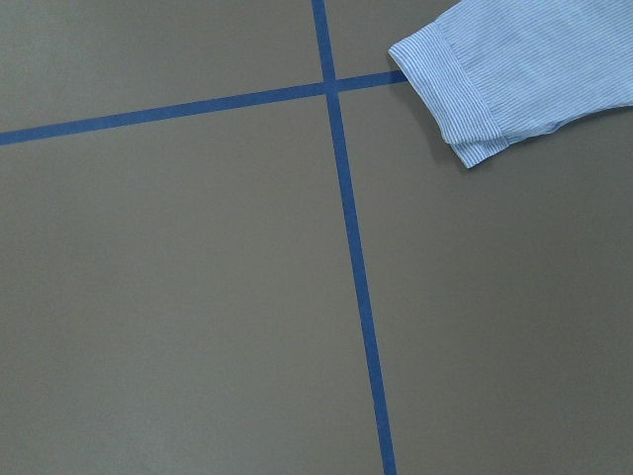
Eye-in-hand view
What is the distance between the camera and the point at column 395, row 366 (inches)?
14.5 in
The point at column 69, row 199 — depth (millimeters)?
371 mm
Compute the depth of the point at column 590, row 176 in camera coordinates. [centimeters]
36.8 cm
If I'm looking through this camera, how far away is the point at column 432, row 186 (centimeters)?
36.9 cm
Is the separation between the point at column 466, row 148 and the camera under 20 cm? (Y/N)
N
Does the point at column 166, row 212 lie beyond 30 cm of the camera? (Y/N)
Y
